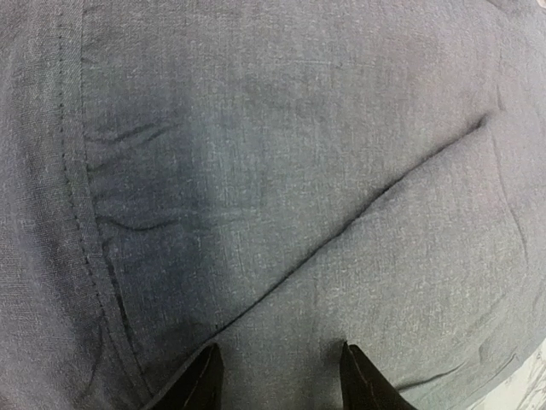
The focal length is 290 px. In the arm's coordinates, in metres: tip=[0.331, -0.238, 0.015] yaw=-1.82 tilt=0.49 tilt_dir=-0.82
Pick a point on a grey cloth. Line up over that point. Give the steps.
Grey cloth: at (277, 179)
Spot straight below the gripper: (277, 354)
Error right in the picture ≈ 0.001 m
Error up in the picture ≈ 0.063 m
Picture right, in the arm's axes = (cos(yaw), sin(yaw)) = (cos(-1.82), sin(-1.82)) = (-0.247, -0.969)
Picture up, in the arm's axes = (-sin(yaw), cos(yaw)) = (0.969, -0.247)
Move = error right × picture right + error up × picture up = 0.001 × (-0.247, -0.969) + 0.063 × (0.969, -0.247) = (0.061, -0.017) m
New position = tip + move = (0.331, -0.238) + (0.061, -0.017) = (0.392, -0.255) m
Length of the move = √(0.061² + (-0.017)²) = 0.063 m
Lined up before moving (within 0.02 m)? 0.063 ≥ 0.02, so no
